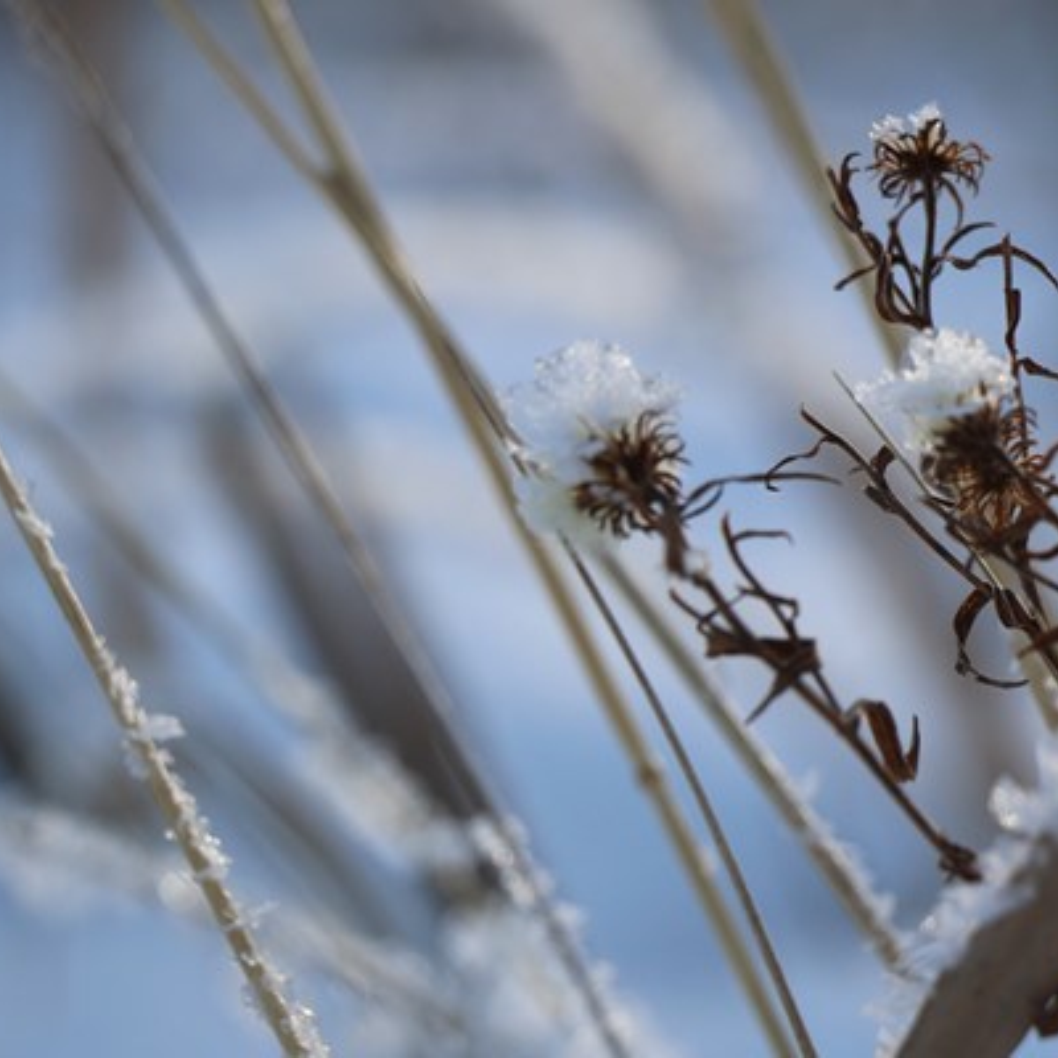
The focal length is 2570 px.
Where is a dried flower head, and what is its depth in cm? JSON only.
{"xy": [964, 432], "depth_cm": 17.5}
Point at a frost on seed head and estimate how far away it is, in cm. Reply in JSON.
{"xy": [577, 429], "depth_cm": 17.6}
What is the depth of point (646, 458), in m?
0.17
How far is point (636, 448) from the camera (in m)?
0.17
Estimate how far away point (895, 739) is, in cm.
18.3
